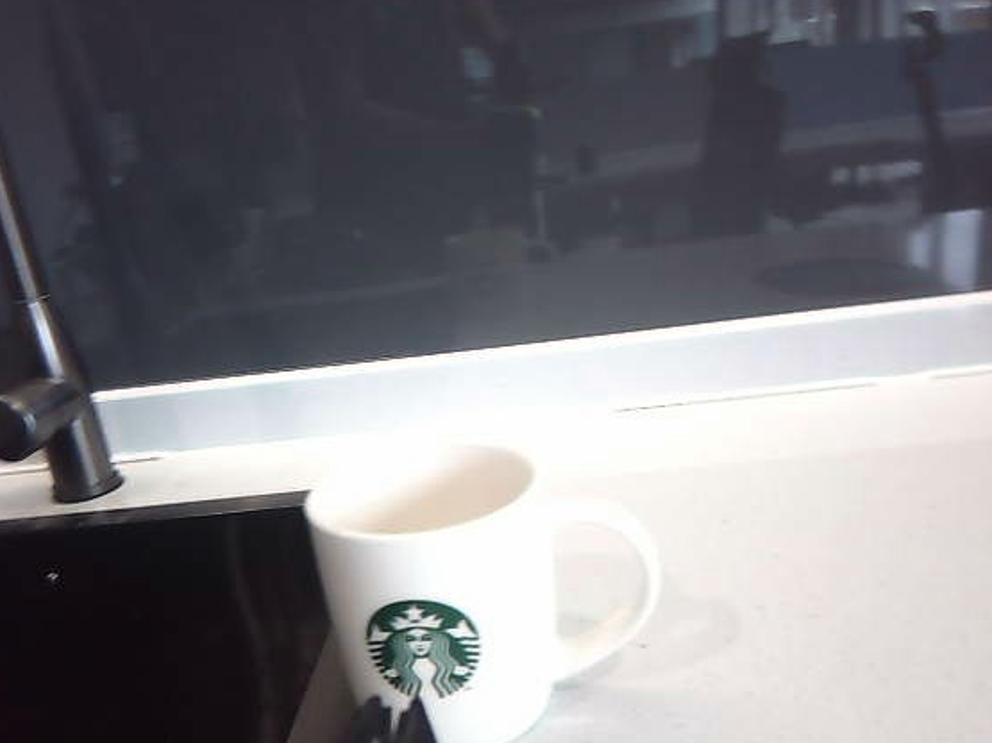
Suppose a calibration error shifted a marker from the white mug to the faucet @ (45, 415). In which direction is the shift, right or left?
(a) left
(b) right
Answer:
a
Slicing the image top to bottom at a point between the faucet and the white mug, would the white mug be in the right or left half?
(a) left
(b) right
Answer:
b
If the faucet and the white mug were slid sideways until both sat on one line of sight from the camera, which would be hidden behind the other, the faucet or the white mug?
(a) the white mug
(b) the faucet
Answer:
b
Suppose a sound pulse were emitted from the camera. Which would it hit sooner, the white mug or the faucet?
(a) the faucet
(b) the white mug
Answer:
b
